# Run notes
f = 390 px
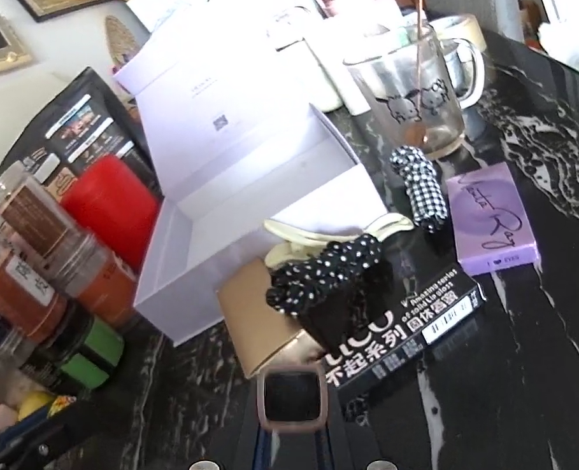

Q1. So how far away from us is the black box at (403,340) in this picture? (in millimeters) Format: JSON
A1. {"result_mm": 196}

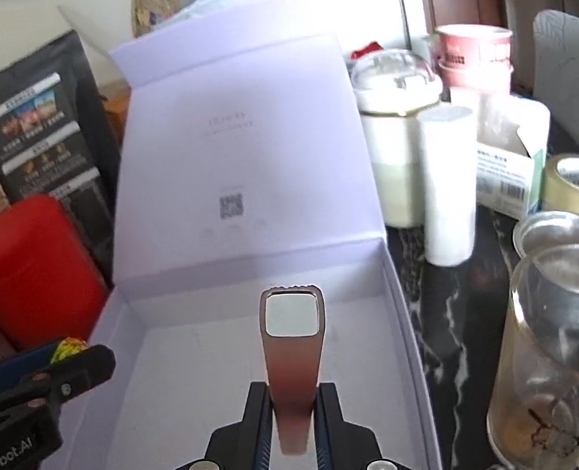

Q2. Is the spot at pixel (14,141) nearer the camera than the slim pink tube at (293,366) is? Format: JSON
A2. {"result": false}

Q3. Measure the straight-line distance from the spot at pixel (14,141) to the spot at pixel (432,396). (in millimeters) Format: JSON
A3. {"result_mm": 406}

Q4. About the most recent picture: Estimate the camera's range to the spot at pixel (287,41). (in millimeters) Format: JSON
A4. {"result_mm": 361}

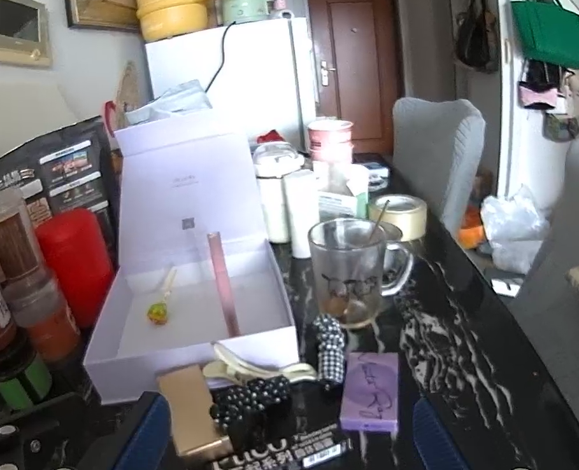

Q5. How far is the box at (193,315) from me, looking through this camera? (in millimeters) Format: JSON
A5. {"result_mm": 496}

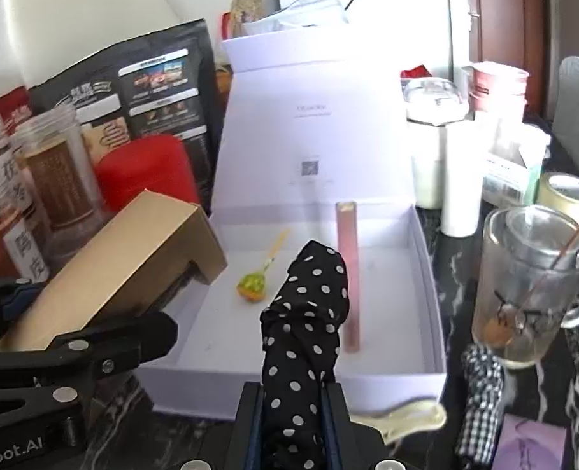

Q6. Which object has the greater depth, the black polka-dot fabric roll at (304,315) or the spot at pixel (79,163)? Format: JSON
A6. {"result": "spot at pixel (79,163)"}

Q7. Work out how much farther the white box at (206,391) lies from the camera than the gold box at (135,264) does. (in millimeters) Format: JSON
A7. {"result_mm": 118}

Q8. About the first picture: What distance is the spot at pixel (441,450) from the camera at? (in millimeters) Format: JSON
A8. {"result_mm": 156}

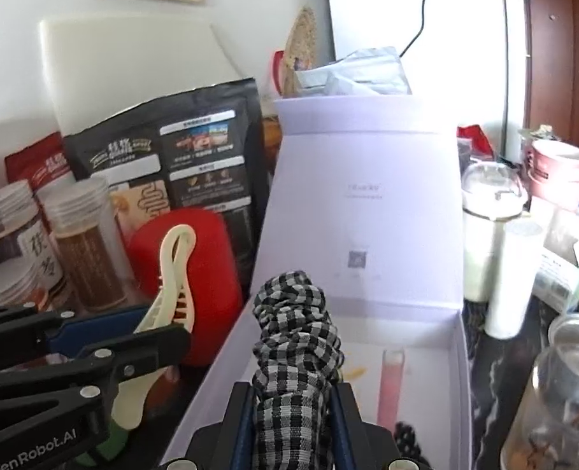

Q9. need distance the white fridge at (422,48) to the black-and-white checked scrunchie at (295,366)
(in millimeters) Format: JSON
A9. {"result_mm": 986}

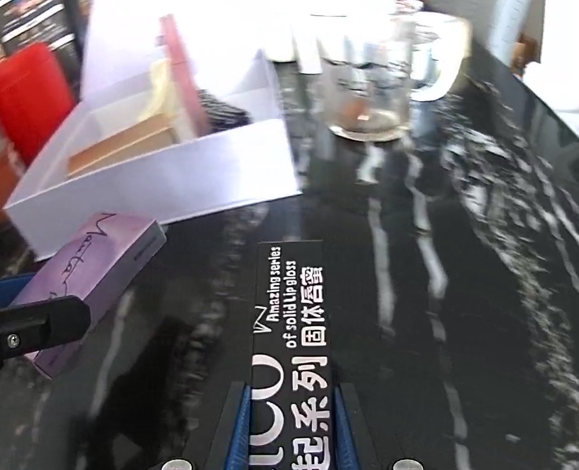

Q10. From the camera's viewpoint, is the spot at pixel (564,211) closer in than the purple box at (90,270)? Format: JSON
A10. {"result": false}

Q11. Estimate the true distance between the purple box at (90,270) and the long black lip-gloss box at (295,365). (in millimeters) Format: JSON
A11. {"result_mm": 107}

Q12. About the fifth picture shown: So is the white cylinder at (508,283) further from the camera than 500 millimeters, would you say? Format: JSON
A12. {"result": false}

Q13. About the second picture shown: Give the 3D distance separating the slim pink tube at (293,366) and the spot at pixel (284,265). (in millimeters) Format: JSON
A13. {"result_mm": 196}

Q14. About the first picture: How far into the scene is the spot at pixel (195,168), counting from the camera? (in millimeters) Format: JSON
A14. {"result_mm": 489}

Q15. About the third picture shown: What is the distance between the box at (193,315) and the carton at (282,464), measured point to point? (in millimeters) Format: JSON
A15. {"result_mm": 270}

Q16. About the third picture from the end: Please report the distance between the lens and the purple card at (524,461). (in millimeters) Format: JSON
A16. {"result_mm": 188}

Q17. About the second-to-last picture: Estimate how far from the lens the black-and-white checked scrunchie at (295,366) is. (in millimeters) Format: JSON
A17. {"result_mm": 111}

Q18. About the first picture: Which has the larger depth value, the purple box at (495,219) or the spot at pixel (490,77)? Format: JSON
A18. {"result": "spot at pixel (490,77)"}

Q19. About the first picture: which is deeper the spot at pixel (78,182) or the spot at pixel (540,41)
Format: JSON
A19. {"result": "spot at pixel (540,41)"}

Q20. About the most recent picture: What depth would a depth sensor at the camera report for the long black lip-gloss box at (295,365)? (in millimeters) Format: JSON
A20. {"result_mm": 116}

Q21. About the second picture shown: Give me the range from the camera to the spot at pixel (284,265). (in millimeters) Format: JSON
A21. {"result_mm": 291}

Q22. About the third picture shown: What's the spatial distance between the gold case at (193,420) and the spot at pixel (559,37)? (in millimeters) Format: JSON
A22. {"result_mm": 2107}

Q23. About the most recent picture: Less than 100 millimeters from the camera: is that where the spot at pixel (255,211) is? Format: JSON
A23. {"result": false}

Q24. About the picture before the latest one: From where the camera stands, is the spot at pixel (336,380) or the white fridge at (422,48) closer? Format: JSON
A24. {"result": "spot at pixel (336,380)"}

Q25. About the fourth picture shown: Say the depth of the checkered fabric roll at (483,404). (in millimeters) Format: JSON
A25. {"result_mm": 221}

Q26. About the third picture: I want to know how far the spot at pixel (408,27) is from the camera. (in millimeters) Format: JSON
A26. {"result_mm": 3352}

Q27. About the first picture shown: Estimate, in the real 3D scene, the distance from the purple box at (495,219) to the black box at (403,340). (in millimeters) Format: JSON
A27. {"result_mm": 101}

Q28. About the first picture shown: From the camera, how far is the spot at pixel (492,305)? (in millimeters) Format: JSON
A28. {"result_mm": 200}

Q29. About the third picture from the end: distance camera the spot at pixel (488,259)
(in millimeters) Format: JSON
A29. {"result_mm": 252}

